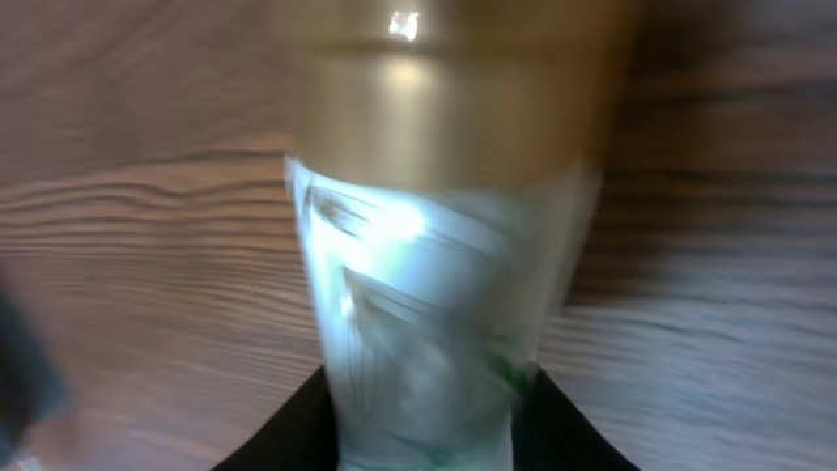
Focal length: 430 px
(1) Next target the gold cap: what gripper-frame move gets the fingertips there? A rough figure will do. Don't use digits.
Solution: Six millimetres right, sixty-three millimetres up, four millimetres forward.
